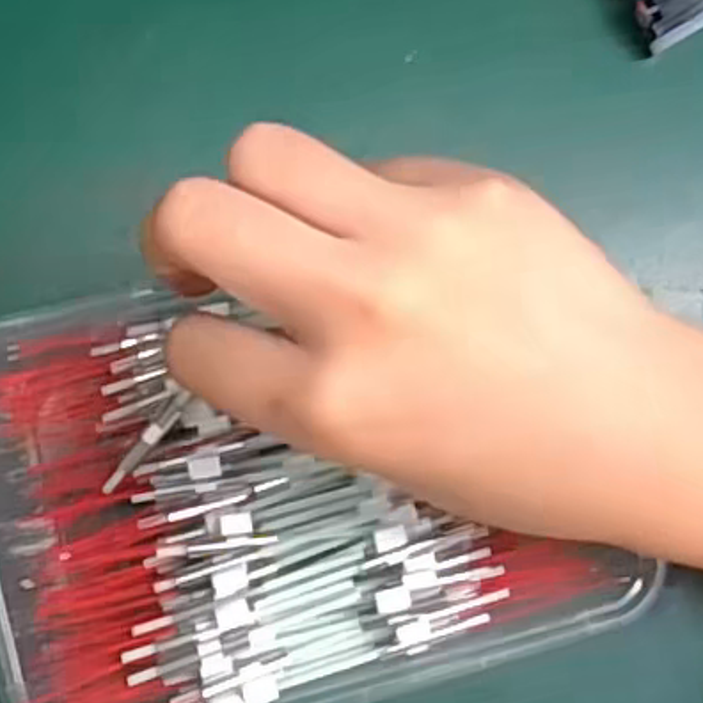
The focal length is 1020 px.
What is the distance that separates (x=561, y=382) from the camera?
0.20 metres

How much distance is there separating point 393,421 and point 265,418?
0.081ft

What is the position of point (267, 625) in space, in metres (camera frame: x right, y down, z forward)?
(-0.021, 0.069, 0.256)

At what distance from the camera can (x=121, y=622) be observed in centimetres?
25.4

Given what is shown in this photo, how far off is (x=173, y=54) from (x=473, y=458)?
0.625 feet

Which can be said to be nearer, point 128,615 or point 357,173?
point 357,173

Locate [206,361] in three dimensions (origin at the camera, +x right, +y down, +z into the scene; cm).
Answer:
(-2.9, 0.2, 20.5)

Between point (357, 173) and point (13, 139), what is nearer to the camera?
point (357, 173)

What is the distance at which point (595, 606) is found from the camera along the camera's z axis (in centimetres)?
26.4

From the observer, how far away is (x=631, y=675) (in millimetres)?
314

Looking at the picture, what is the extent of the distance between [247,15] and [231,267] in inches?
6.55

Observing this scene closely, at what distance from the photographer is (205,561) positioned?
0.26 m

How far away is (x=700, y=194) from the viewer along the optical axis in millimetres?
337

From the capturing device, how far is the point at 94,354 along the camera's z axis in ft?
0.88

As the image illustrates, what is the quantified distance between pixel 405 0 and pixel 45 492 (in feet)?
0.61

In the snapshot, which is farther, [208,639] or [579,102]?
[579,102]

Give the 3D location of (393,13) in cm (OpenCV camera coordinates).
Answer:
(1.3, -10.7, 32.5)

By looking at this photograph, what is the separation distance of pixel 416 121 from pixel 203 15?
7.6cm

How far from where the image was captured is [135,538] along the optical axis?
0.853 feet

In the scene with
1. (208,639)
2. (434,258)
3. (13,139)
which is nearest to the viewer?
(434,258)

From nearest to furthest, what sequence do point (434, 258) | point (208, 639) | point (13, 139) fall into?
point (434, 258) → point (208, 639) → point (13, 139)

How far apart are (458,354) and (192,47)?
180 mm

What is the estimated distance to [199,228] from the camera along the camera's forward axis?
0.19 metres
